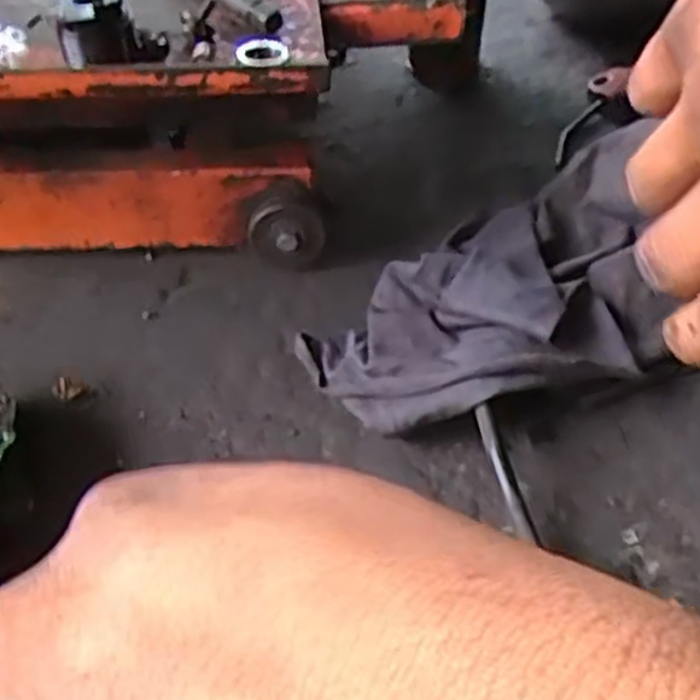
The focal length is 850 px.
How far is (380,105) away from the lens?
2.470 feet

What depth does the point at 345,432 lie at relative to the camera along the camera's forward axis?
0.476 metres

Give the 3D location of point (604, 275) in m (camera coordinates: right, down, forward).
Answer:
(0.147, -0.043, 0.514)

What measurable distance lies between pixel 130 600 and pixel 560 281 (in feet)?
1.418

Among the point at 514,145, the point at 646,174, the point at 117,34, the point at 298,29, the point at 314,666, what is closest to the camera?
the point at 314,666

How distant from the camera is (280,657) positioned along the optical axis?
94mm

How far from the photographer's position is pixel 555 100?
75.9 cm

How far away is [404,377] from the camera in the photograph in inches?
18.09

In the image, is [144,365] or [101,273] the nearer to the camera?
[144,365]

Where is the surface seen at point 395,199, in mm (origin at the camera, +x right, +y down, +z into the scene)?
(34, -117, 670)

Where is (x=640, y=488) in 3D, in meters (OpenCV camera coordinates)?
(0.148, 0.071, 0.453)

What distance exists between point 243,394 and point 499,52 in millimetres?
485

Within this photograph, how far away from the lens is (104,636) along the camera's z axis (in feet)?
0.349

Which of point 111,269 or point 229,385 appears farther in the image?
point 111,269

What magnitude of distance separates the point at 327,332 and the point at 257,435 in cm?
8.2

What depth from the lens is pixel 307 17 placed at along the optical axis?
0.473m

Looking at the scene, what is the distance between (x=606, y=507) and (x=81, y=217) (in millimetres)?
360

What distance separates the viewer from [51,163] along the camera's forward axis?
548 millimetres

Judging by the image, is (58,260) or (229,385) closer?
(229,385)

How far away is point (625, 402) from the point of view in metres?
0.490

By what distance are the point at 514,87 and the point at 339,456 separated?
453mm

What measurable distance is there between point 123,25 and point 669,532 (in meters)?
0.370

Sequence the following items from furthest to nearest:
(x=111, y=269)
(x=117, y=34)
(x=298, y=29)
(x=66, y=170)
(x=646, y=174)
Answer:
(x=111, y=269)
(x=66, y=170)
(x=298, y=29)
(x=117, y=34)
(x=646, y=174)
